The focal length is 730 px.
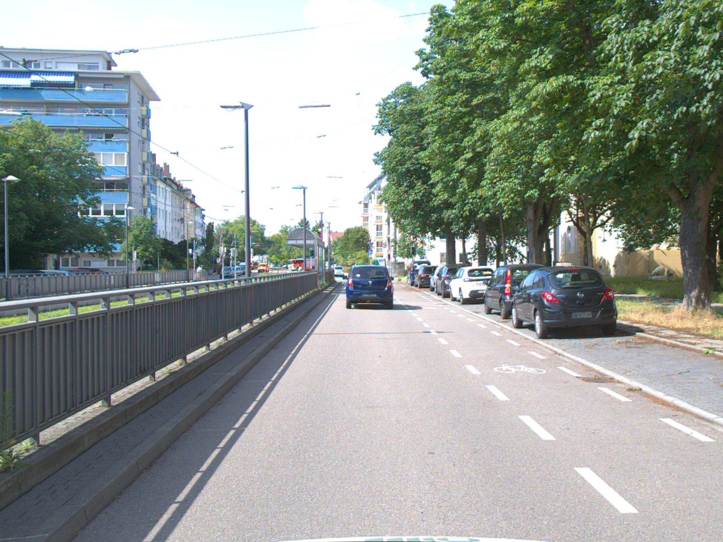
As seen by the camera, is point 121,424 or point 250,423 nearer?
point 121,424

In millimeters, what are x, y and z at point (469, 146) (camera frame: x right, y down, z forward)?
(4753, -5238, 32082)

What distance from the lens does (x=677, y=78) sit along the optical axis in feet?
34.0

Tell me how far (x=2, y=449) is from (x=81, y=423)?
1346 millimetres

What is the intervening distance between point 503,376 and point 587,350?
3.67 m

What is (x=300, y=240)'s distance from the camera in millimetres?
38318

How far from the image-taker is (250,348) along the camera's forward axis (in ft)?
40.2

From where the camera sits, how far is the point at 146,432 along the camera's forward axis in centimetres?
618

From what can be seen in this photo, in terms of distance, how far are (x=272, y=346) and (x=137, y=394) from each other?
5.99 m

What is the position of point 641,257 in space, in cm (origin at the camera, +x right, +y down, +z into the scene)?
(2142, -99, 5510)

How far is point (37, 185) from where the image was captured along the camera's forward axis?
53291mm

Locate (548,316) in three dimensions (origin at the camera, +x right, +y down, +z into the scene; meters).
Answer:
(3.97, 0.93, 15.41)

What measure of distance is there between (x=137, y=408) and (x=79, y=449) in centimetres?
139

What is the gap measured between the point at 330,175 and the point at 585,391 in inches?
2054

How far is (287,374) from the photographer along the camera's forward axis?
34.0ft

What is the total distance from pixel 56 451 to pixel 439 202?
122ft

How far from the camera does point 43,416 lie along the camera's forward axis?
512 cm

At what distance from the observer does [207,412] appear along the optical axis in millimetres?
7511

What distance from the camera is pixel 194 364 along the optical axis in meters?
9.34

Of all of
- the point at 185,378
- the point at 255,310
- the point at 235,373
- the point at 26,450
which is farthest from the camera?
the point at 255,310

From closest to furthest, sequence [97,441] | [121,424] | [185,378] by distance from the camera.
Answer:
[97,441], [121,424], [185,378]

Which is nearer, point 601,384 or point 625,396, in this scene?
point 625,396

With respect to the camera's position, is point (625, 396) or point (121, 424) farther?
point (625, 396)
